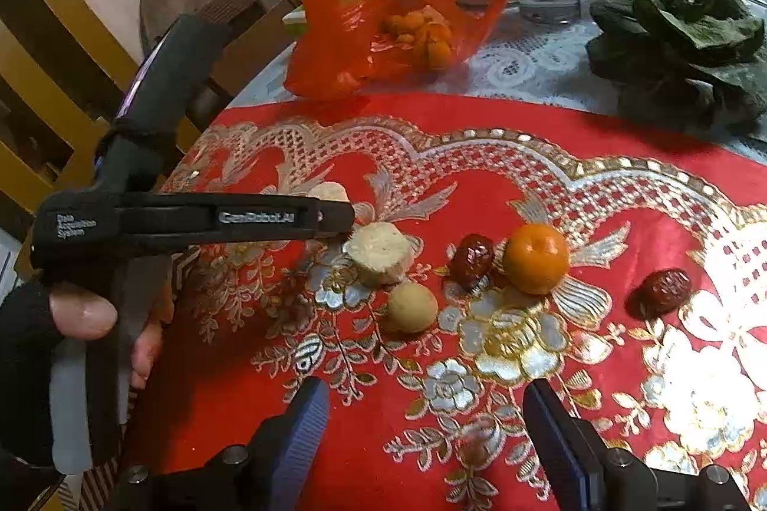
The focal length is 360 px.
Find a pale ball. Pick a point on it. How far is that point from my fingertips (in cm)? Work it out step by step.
Where the fingertips would meet: pixel (427, 387), depth ≈ 12.9 cm
Pale ball: pixel (411, 306), depth ≈ 17.0 cm
Forward = object depth - fingertip depth = 17.0 - 12.9 = 4.1 cm
Right of the fingertips ≈ -0.7 cm
Down from the fingertips ≈ -2.8 cm
Total distance = √(forward² + right² + down²) = √(4.1² + (-0.7)² + (-2.8)²) = 5.0 cm
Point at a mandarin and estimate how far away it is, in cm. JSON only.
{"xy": [535, 257], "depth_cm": 15.5}
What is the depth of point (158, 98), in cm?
9.4
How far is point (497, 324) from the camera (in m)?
0.174
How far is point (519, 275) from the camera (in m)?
0.160
